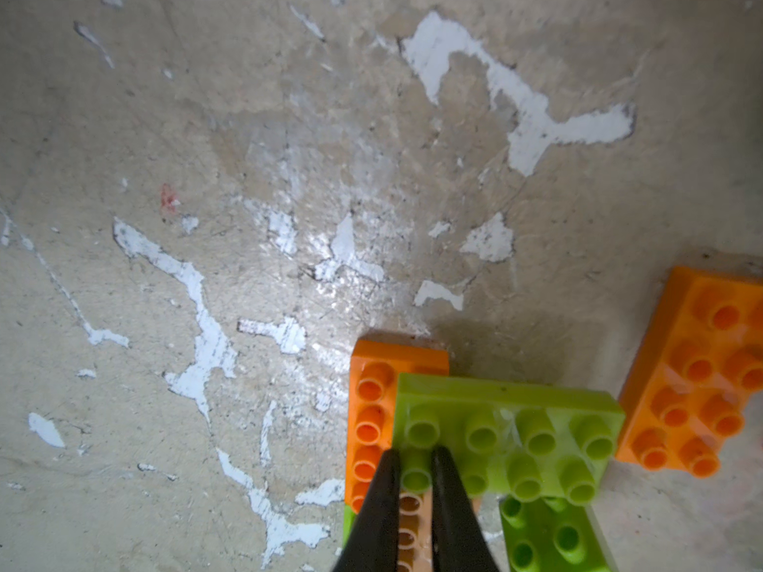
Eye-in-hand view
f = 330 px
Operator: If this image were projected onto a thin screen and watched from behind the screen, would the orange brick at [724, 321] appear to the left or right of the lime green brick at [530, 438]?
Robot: left
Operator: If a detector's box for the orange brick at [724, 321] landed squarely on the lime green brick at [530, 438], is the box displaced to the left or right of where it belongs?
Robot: left
